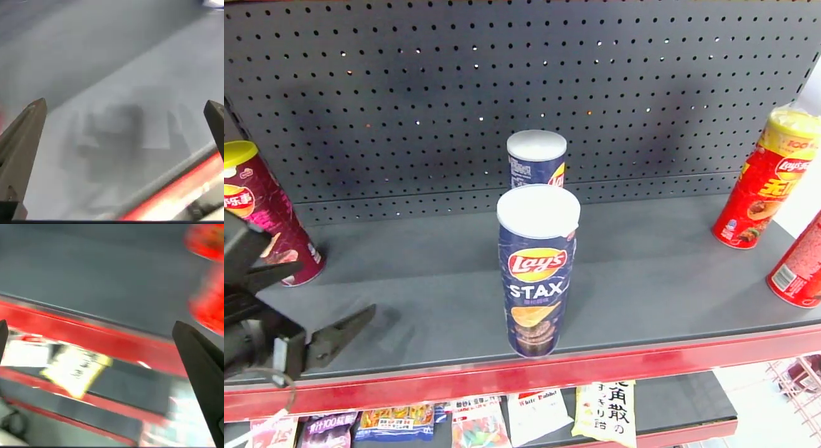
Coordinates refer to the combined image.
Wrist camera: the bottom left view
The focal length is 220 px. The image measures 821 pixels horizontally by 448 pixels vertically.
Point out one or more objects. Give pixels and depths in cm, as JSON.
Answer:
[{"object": "red shelf lip", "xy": [60, 321], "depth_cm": 25.3}]

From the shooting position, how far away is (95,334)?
10.07 inches

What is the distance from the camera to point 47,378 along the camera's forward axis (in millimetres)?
611

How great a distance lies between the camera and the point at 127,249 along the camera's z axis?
309mm

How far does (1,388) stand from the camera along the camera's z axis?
977 mm

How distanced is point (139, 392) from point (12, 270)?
0.492m

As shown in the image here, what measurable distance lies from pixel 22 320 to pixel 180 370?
20.0cm

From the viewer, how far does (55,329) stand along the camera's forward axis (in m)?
0.261

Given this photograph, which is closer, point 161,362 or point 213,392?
point 213,392

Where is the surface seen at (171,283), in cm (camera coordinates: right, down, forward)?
(7.1, -6.5, 28.5)

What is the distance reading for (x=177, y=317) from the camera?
0.260m

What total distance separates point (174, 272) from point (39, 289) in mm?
174

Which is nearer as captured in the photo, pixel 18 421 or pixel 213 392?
pixel 213 392

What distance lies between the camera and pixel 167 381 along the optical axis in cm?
67.0

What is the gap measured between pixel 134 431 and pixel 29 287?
86.8 cm

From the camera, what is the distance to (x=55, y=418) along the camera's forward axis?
972mm

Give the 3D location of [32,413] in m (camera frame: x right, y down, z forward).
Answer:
(-0.386, 0.380, 1.005)

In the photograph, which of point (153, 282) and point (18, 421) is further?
point (18, 421)
